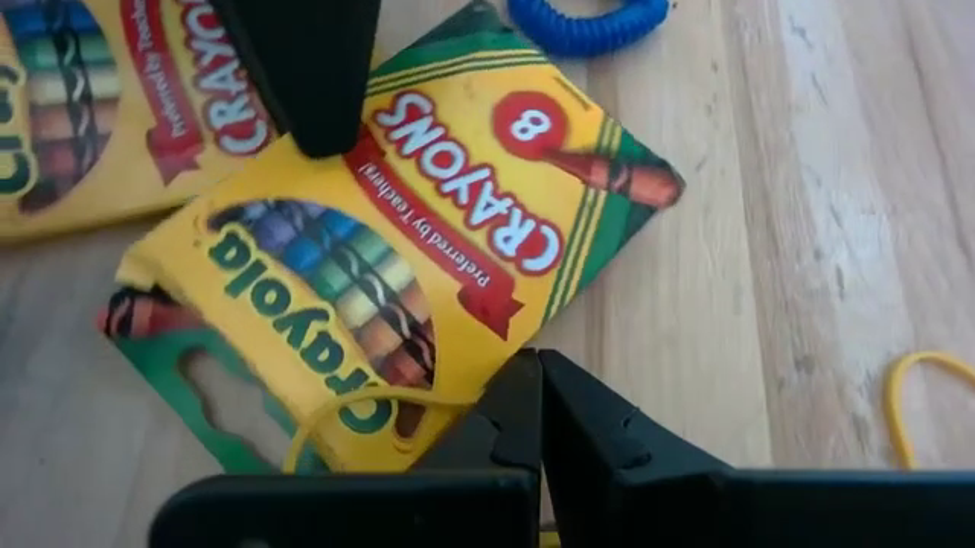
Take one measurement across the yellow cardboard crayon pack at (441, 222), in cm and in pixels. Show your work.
True span ≈ 11.0 cm
Opposite edges: (180, 412), (599, 108)
Span in pixels = √((599 - 180)² + (412 - 108)²) = 518 px
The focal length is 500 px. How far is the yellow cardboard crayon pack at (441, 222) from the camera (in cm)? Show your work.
Distance = focal length · true span / span in pixels = 500 · 11.0 / 518 = 10.6 cm
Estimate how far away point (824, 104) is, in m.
0.157
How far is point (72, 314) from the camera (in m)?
0.104
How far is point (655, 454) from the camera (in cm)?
6.1
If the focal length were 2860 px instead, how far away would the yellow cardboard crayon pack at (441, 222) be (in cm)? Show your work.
Distance = focal length · true span / span in pixels = 2860 · 11.0 / 518 = 60.7 cm
